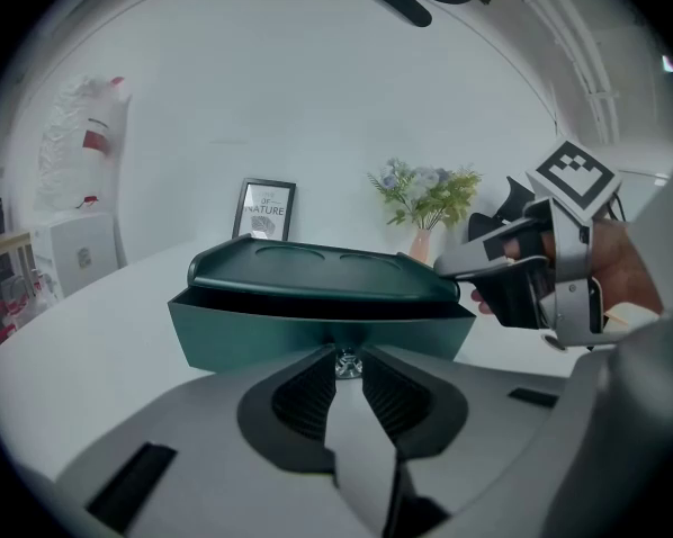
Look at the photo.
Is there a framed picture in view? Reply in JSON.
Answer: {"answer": "yes"}
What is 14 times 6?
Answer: 84
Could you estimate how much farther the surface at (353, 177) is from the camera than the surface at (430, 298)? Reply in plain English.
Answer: About 32.9 cm.
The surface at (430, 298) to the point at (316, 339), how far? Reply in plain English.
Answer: Around 10.8 cm, point to point.
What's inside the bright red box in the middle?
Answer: The box in the middle is dark green, not red, and its contents can't be seen.
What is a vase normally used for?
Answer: Holding flowers
